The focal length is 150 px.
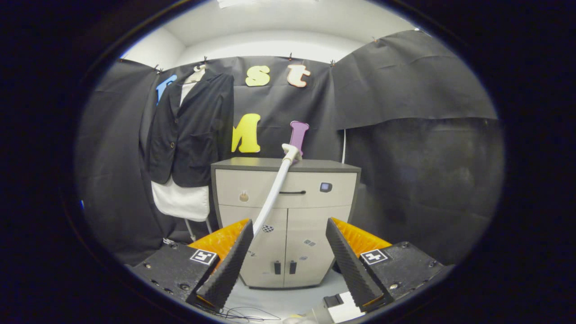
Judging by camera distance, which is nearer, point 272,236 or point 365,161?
point 272,236

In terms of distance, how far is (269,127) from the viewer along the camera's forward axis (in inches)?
40.24

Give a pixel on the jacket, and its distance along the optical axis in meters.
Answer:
[191, 130], 0.499 meters

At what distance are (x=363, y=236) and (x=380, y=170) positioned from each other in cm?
83.3

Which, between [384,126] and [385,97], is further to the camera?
[384,126]

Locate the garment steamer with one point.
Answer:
(295, 145)

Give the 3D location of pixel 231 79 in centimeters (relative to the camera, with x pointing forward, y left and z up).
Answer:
(56.9, 31.0, 49.7)

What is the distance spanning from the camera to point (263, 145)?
40.42 inches

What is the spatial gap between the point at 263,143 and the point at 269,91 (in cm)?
50.0

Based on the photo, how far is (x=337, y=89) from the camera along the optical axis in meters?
1.03

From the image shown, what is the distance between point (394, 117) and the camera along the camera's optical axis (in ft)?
1.91

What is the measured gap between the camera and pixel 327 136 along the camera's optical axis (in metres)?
1.10

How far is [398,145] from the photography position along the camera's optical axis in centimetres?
64.7

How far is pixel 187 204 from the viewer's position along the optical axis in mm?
476

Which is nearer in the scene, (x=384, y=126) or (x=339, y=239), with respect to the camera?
(x=339, y=239)

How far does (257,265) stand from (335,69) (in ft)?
5.58

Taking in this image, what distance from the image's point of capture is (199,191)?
0.49 meters

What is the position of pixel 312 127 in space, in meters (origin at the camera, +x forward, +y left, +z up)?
(1.088, -0.155, 0.325)

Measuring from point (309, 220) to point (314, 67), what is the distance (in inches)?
54.11
